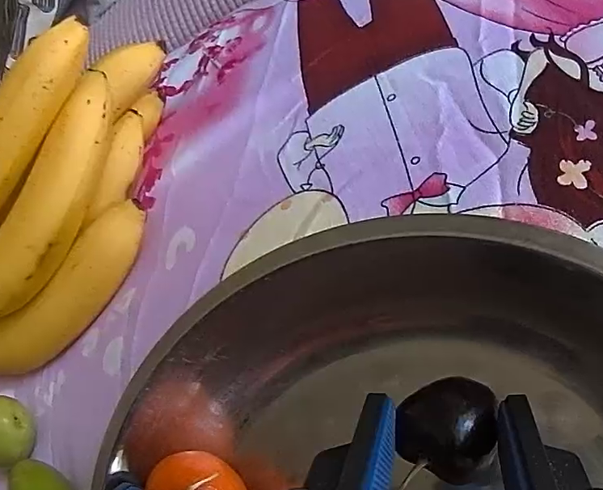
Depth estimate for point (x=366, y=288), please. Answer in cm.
about 15.8cm
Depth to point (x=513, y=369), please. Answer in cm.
about 13.9cm
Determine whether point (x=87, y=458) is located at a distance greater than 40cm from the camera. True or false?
false
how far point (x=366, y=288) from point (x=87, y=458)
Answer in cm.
about 16.3cm
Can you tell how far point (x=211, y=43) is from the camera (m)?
about 0.328m
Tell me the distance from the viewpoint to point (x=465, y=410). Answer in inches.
about 4.6in
